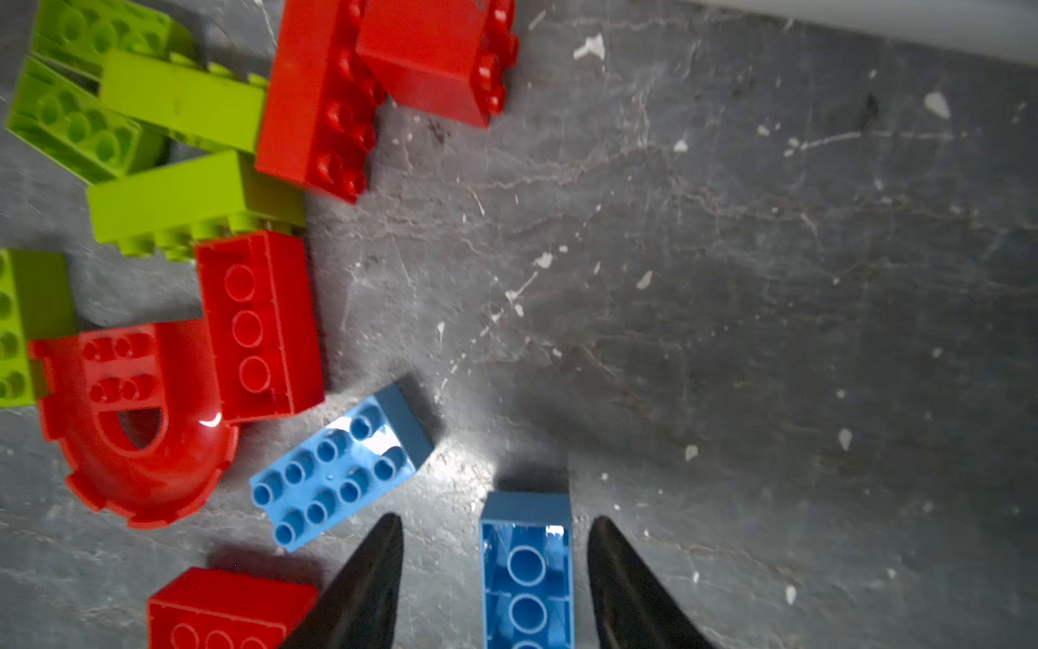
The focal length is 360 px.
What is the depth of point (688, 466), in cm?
13.5
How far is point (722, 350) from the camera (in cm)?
13.1
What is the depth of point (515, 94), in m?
0.14
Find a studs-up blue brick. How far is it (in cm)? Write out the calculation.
Location: (373, 447)
Opposite edges: (268, 515), (416, 420)
Size in the image = sqrt((416 - 268)^2 + (515 - 420)^2) = 176 px
Actual size: about 6.7 cm
Depth = focal length * actual size / size in the image = 360 * 6.7 / 176 = 13.7 cm
